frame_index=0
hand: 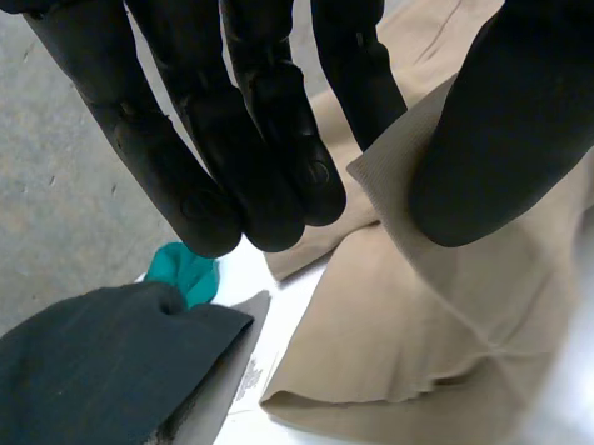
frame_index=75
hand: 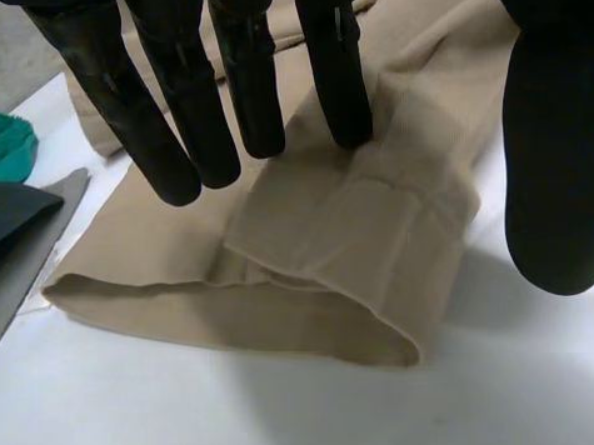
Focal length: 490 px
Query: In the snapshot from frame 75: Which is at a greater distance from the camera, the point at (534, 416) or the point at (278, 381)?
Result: the point at (278, 381)
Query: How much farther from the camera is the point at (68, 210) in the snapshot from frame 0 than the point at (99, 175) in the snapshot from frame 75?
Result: 11.8 inches
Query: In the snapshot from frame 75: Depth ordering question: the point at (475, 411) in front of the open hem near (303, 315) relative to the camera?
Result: yes
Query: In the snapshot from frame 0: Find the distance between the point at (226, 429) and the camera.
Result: approximately 11.0 inches
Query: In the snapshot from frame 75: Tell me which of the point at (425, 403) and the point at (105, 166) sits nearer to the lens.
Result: the point at (425, 403)
